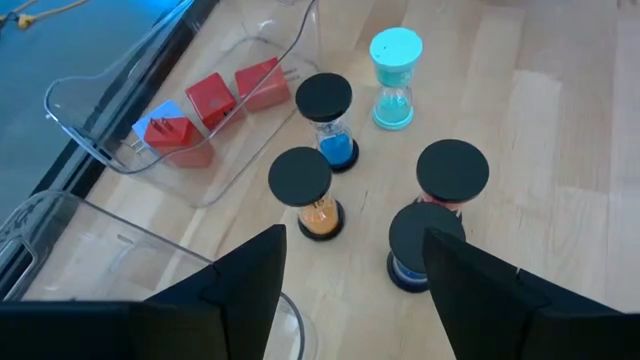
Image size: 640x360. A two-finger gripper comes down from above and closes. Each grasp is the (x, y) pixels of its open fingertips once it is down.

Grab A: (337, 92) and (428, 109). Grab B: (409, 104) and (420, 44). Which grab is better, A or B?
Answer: B

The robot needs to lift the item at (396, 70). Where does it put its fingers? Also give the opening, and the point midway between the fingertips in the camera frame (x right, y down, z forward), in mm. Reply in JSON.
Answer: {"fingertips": [[359, 72], [430, 71]], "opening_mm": 65, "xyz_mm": [66, -103, 300]}

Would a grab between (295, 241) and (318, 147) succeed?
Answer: Yes

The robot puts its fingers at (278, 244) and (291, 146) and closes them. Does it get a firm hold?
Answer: Yes

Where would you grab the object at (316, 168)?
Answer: [[269, 210], [345, 173]]

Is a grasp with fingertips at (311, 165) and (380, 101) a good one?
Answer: No

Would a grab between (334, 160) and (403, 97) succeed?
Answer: No

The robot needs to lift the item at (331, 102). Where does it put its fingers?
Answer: [[291, 126], [365, 108]]

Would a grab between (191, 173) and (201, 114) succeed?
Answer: Yes

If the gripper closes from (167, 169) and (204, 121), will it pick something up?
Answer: Yes

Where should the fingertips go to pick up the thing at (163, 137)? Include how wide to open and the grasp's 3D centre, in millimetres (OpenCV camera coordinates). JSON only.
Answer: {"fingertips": [[177, 174], [186, 115]], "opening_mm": 75, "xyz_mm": [-153, -43, 351]}

